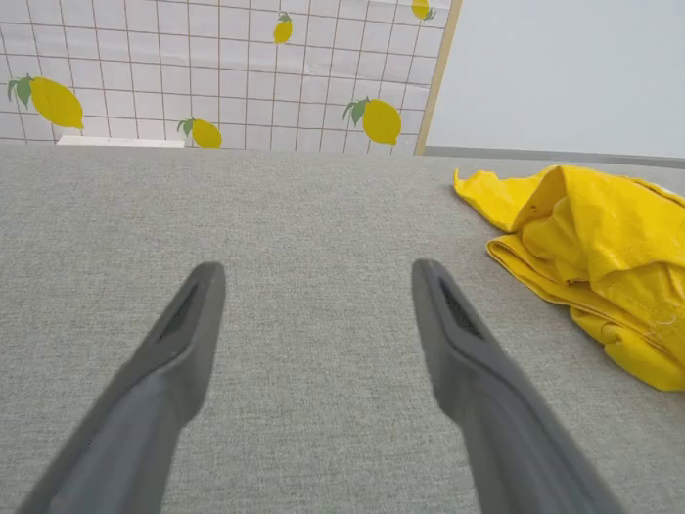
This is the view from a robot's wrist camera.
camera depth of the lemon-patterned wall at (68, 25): 0.722 meters
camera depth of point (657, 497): 0.193 meters
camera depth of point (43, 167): 0.323 meters
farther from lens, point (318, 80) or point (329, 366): point (318, 80)
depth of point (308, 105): 0.887 meters
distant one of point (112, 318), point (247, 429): point (112, 318)
